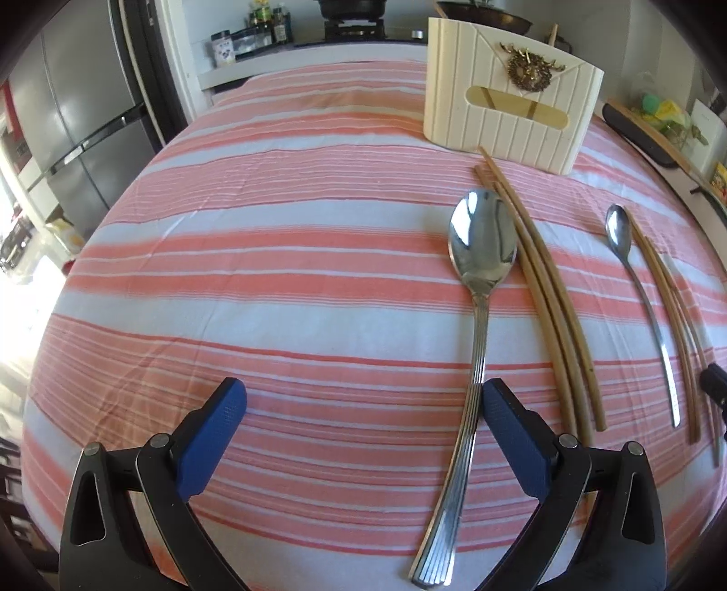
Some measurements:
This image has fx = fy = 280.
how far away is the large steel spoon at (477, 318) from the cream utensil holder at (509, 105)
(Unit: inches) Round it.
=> 7 in
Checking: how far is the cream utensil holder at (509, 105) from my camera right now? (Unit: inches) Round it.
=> 7 in
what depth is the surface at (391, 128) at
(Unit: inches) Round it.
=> 10 in
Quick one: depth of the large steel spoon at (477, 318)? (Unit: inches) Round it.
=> 5 in
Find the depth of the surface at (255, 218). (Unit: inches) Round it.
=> 7 in
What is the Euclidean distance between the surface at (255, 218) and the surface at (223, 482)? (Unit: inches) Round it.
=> 6 in
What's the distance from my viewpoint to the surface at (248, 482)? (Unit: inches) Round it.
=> 4 in
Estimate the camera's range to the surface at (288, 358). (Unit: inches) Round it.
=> 5 in
